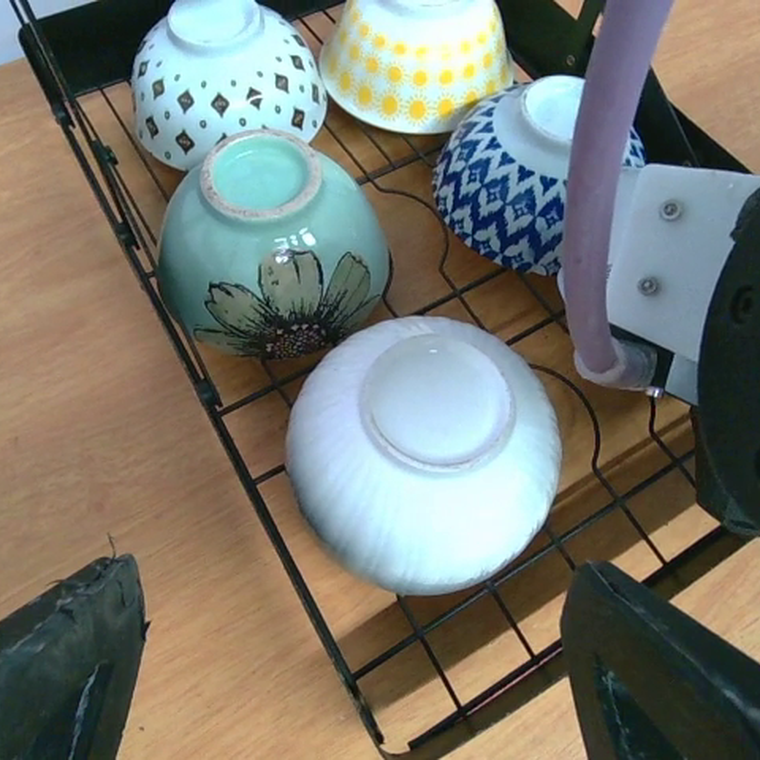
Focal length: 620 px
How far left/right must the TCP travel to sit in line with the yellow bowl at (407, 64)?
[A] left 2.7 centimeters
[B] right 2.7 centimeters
B

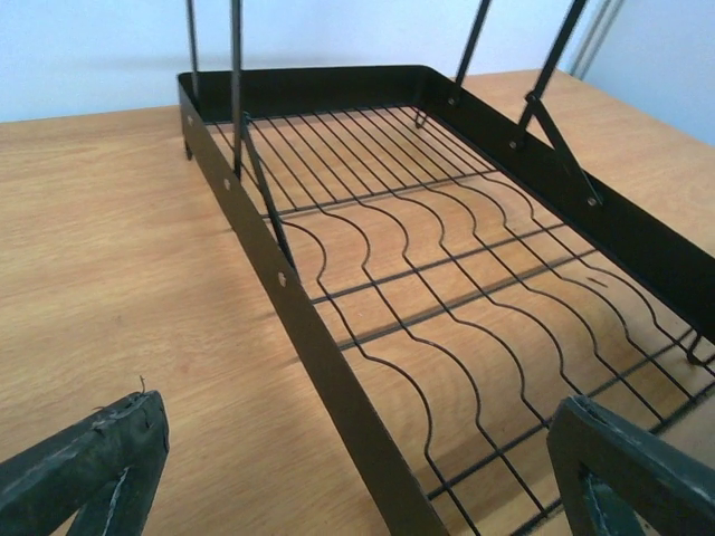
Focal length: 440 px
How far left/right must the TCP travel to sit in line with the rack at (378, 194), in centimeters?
right 1.6 centimeters

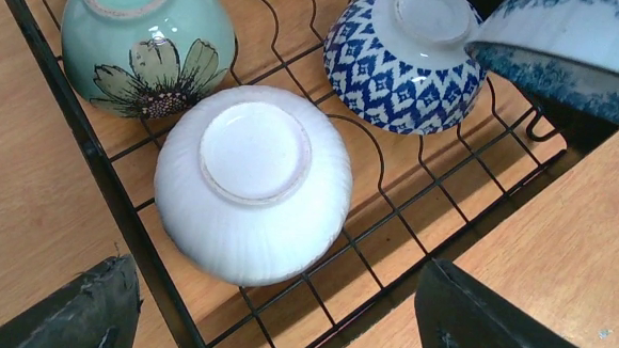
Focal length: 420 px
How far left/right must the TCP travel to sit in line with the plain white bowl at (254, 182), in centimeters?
left 1.1 centimeters

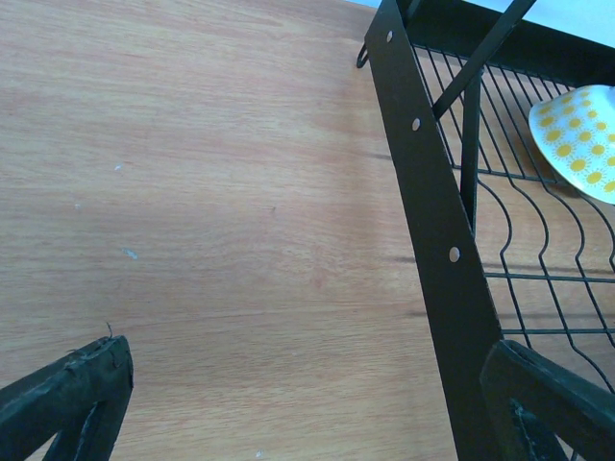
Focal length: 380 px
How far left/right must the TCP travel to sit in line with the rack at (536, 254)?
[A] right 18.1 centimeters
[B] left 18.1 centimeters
A

